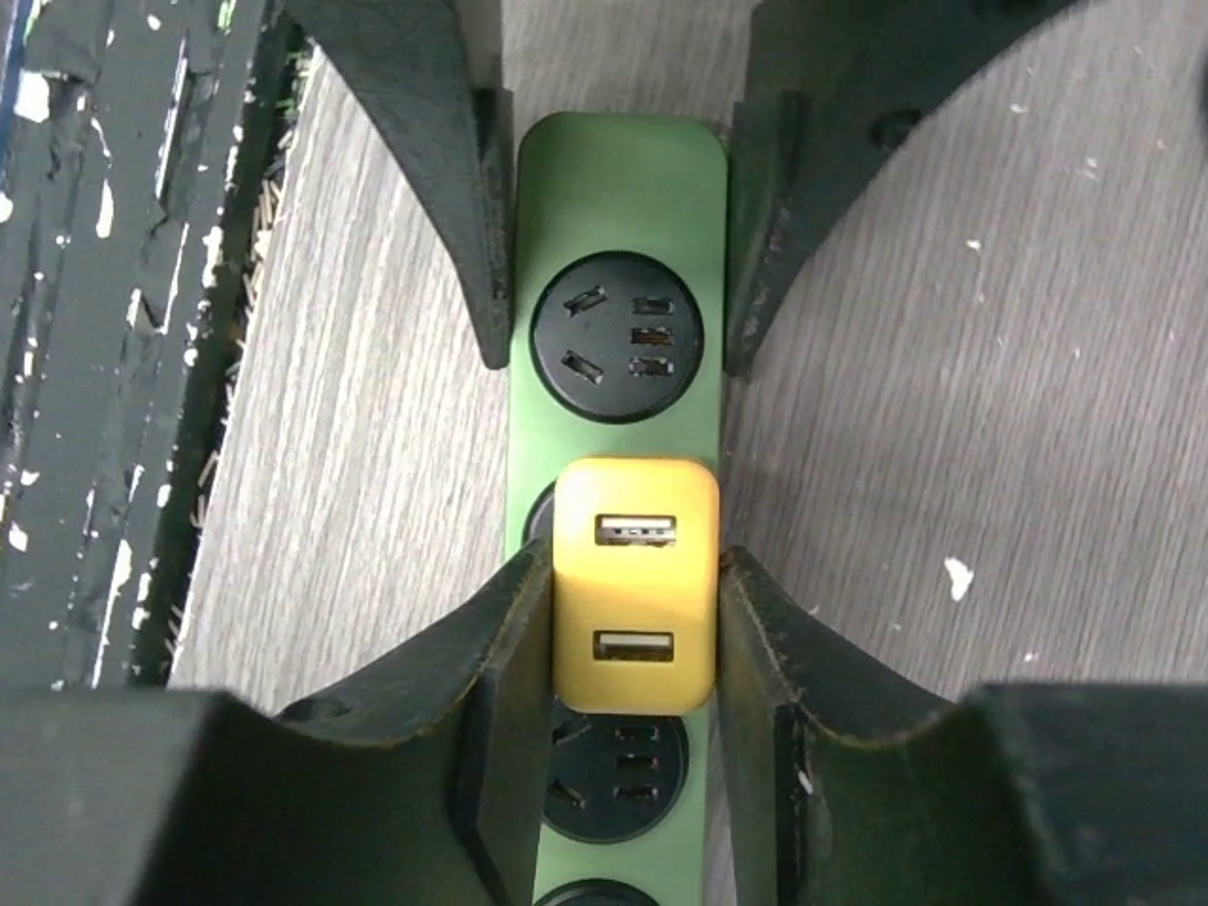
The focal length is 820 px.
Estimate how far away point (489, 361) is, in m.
0.181
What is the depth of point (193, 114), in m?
0.205
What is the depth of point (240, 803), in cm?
3.8
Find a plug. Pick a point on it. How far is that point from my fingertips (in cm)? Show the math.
Where the fingertips would meet: pixel (632, 562), depth ~ 14.9 cm
Plug: pixel (633, 504), depth ~ 12.4 cm
Forward = object depth - fingertip depth = 12.4 - 14.9 = -2.5 cm
Right of the fingertips ~ 0.1 cm
Down from the fingertips ~ -1.2 cm
Distance = sqrt(forward**2 + right**2 + down**2) = sqrt((-2.5)**2 + 0.1**2 + (-1.2)**2) = 2.8 cm
